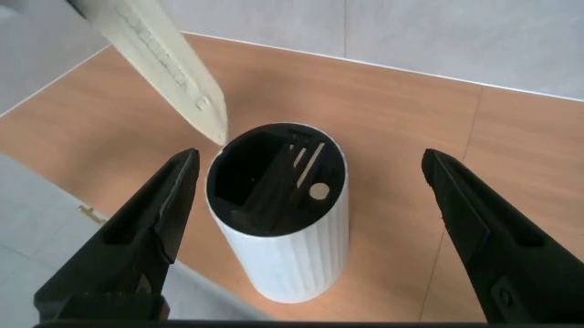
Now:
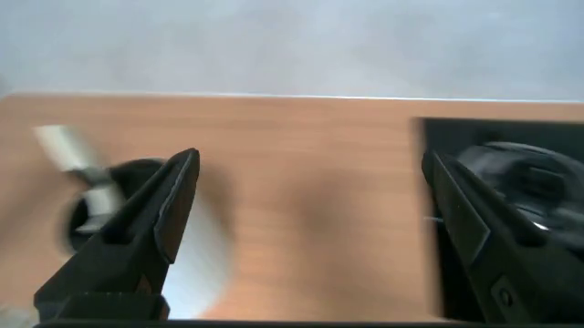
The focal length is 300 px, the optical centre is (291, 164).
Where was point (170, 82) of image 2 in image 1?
[308, 29]
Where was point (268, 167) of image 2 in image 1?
[408, 148]
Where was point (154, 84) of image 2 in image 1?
[290, 29]
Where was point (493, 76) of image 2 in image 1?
out of view
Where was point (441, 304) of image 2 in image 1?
out of view
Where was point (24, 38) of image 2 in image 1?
out of view
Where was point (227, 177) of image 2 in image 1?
[358, 149]
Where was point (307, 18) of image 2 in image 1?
out of view
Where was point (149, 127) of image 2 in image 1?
[276, 75]
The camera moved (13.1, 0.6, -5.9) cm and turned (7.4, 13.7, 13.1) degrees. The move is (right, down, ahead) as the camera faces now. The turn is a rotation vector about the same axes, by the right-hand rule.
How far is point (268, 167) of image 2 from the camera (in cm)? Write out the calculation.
In image 1: (408, 148)
Lens distortion: small
Without the rotation = (408, 148) rotated by (-7.4, -13.7, -13.1) degrees = (329, 170)
Parallax in x = 329 - 268 = 61 px
Pixels from centre = 329 - 291 = 38 px
Depth = (focal length * move right - pixels from centre * move ahead) / parallax = (300 * 13.1 - 38 * (-5.9)) / 61 = (3930 - (-224.2)) / 61 = 4154.2 / 61 = 68.1 cm
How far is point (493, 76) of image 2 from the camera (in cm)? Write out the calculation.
In image 1: out of view, so can't triangulate
Depth by eye ≈ 64.6 cm
